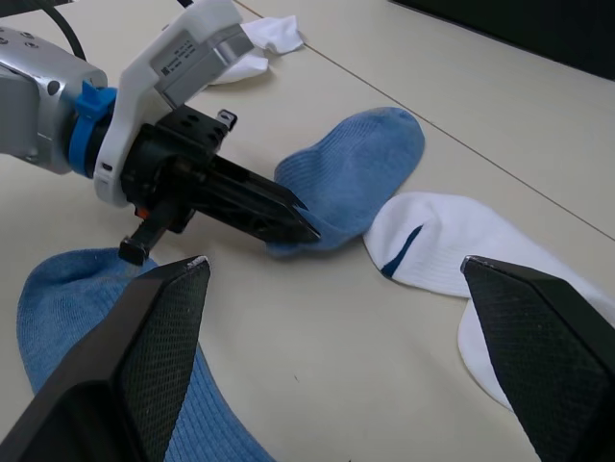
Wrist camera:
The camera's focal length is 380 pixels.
pixel (452, 47) vs pixel (22, 95), which is further away -> Pixel (452, 47).
Depth-wise, pixel (206, 83) or pixel (324, 217): which comes first? -> Pixel (206, 83).
Depth check: is pixel (25, 278) in front of pixel (181, 22) from the camera's point of view? -> No.
depth from camera for pixel (150, 55) -> 15.8 centimetres.
